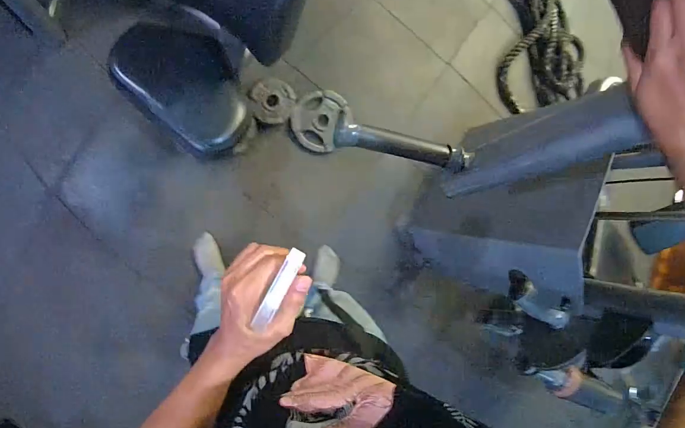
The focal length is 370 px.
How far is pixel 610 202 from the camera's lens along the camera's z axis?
1426 millimetres

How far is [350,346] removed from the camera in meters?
0.497

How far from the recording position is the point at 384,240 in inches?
56.63

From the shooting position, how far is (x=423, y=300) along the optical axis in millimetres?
1388

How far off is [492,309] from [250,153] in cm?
96.7

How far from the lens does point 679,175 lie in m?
0.174

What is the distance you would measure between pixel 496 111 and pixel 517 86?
0.226m

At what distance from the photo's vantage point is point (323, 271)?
1327mm

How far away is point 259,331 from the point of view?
0.343m

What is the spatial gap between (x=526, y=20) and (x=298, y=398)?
1935 millimetres

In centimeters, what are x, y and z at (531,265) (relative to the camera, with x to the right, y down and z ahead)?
(45.0, 13.6, 80.0)

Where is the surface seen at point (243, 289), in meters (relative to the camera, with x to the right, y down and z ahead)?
(-0.095, 0.073, 0.336)

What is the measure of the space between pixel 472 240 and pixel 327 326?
67.8 cm

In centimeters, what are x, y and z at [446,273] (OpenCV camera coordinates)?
(37.3, 22.5, 129.1)

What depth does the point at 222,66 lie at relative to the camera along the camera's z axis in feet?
2.571

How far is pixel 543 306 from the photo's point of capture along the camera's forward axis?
0.823 meters
